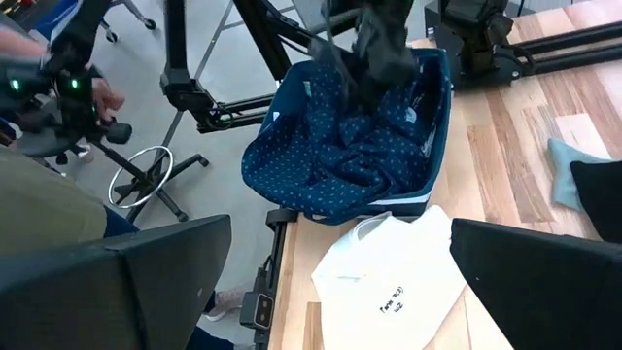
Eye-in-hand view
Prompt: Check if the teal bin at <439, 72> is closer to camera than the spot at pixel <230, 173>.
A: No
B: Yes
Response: B: Yes

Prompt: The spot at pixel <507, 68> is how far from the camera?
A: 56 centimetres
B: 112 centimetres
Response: A: 56 centimetres

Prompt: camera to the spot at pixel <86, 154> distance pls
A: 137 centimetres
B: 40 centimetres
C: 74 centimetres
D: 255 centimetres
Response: D: 255 centimetres

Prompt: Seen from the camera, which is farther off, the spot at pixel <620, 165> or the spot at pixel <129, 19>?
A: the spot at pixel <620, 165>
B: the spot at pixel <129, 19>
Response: B: the spot at pixel <129, 19>

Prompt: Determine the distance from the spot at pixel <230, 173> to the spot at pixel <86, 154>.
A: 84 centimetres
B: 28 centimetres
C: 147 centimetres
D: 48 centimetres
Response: C: 147 centimetres

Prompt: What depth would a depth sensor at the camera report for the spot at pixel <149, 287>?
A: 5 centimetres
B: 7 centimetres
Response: B: 7 centimetres

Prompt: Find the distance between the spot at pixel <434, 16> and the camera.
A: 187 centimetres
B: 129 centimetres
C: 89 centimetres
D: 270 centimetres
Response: A: 187 centimetres

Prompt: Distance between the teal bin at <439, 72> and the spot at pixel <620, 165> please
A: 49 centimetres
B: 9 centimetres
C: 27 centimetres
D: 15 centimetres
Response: C: 27 centimetres

